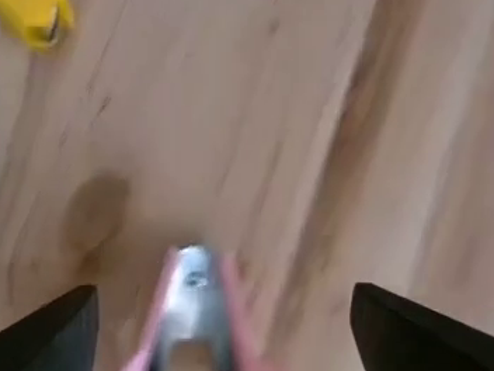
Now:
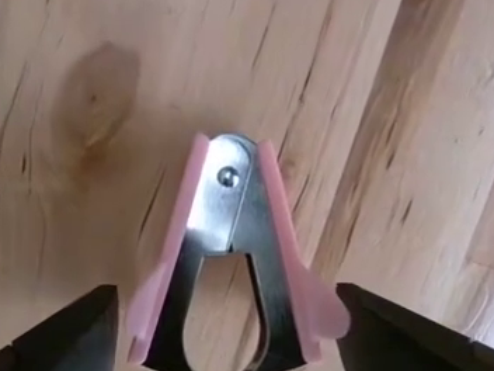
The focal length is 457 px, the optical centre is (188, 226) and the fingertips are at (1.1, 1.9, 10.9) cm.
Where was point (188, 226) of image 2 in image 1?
[162, 318]
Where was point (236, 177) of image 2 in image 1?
[200, 280]
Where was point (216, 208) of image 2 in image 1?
[185, 303]
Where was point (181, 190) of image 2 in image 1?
[157, 289]
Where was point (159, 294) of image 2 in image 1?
out of view
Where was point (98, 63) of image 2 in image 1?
[97, 188]
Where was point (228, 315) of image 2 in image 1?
out of view
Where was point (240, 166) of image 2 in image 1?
[204, 271]
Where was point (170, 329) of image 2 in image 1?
out of view
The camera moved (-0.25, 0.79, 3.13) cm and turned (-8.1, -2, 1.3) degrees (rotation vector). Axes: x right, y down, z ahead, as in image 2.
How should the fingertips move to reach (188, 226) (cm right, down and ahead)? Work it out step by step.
In image 1: (162, 318)
Lens distortion: small
Without the rotation = (162, 318) rotated by (8.1, 2, -1.3) degrees = (180, 253)
Disparity in y = 253 - 226 = 27 px
Pixels from centre = 253 - 226 = 27 px
Depth = (focal length · move down - pixels from centre · move ahead) / disparity = (457 · 0.79 - 27 · 3.13) / 27 = (361.03 - 84.51) / 27 = 276.52 / 27 = 10.2 cm
Right of the camera = (x - centre x) · depth / focal length = (188 - 188) · 10.2 / 457 = 0.0 cm
Down from the camera = (y - centre y) · depth / focal length = (226 - 226) · 10.2 / 457 = 0.0 cm
Offset = (right, down, depth) - fingertips = (0.0, 0.0, 10.2) - (1.1, 1.9, 10.9) = (-1.1, -1.9, -0.7) cm
Between the fingers? no
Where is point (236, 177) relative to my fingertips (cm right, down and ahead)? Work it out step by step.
In image 1: (200, 280)
Lens distortion: small
Without the rotation = (200, 280) rotated by (8.1, 2, -1.3) degrees = (216, 215)
Disparity in y = 215 - 177 = 38 px
Pixels from centre = 215 - 226 = -11 px
Depth = (focal length · move down - pixels from centre · move ahead) / disparity = (457 · 0.79 - (-11) · 3.13) / 38 = (361.03 - (-34.43)) / 38 = 395.46 / 38 = 10.4 cm
Right of the camera = (x - centre x) · depth / focal length = (236 - 188) · 10.4 / 457 = 1.1 cm
Down from the camera = (y - centre y) · depth / focal length = (177 - 226) · 10.4 / 457 = -1.1 cm
Offset = (right, down, depth) - fingertips = (1.1, -1.1, 10.4) - (1.1, 1.9, 10.9) = (0.0, -3.0, -0.5) cm
Between the fingers? no
